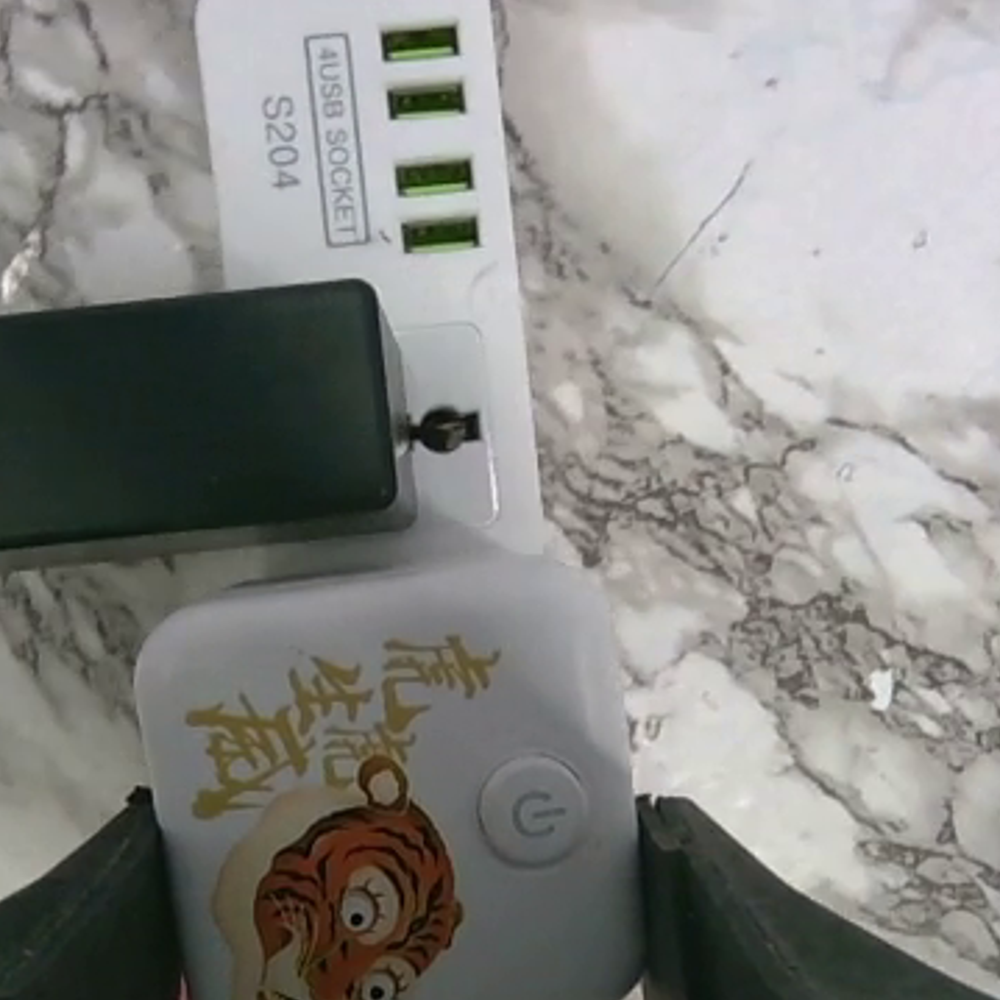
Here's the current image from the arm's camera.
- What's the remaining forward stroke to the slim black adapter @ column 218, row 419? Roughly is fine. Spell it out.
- Three centimetres
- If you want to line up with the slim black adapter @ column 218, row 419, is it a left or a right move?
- Left
